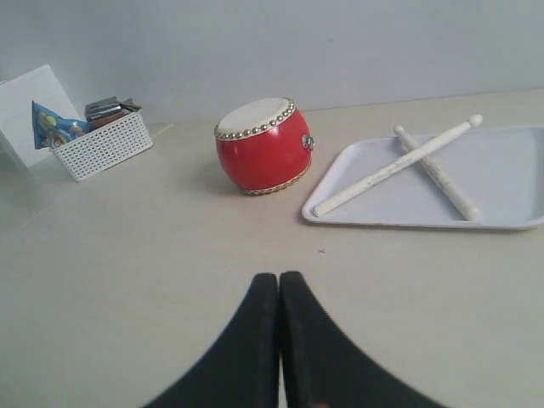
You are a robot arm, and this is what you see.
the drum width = 13.8 cm
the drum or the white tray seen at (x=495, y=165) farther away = the drum
